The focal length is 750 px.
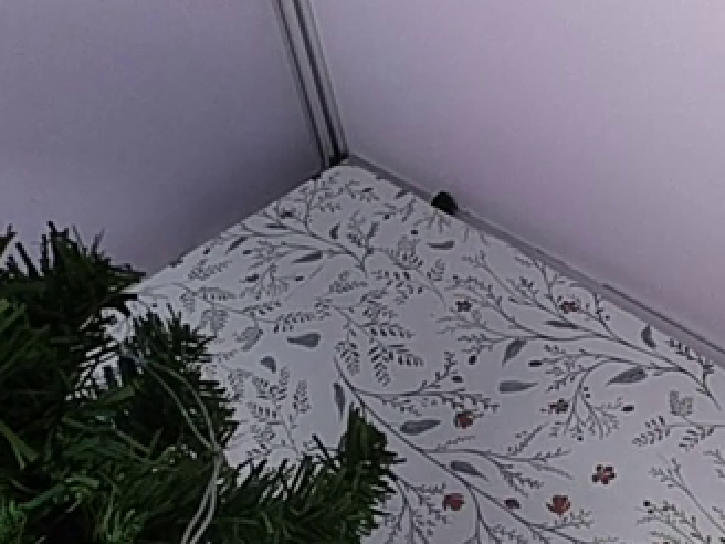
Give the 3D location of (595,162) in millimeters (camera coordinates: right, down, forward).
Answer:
(191, -90, 596)

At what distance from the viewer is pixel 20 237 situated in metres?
0.749

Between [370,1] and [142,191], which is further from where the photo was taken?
[142,191]

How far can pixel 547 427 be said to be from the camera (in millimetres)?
542

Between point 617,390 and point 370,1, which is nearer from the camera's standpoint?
point 617,390

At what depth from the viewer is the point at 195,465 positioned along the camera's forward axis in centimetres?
21.4

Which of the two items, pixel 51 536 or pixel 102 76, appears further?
pixel 102 76

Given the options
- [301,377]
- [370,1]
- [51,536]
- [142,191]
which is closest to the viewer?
[51,536]

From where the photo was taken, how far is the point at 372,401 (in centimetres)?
59.8

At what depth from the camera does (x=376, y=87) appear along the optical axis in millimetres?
808

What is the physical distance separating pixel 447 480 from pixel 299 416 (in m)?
0.140

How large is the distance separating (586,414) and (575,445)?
0.098ft

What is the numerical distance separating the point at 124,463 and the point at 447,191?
64.6cm

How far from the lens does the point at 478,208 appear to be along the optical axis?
0.776 m

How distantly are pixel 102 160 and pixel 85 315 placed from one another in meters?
0.600

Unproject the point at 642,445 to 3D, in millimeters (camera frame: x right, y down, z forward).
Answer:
(203, 124, 511)

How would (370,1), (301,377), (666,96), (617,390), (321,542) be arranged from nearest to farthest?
(321,542)
(666,96)
(617,390)
(301,377)
(370,1)

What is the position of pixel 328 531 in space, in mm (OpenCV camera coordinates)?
(-13, 99, 275)

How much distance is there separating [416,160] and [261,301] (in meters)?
0.238

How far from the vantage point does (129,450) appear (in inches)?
7.52

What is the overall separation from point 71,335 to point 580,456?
15.92 inches

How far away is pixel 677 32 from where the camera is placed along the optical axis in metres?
0.460

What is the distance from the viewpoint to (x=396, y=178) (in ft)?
2.875
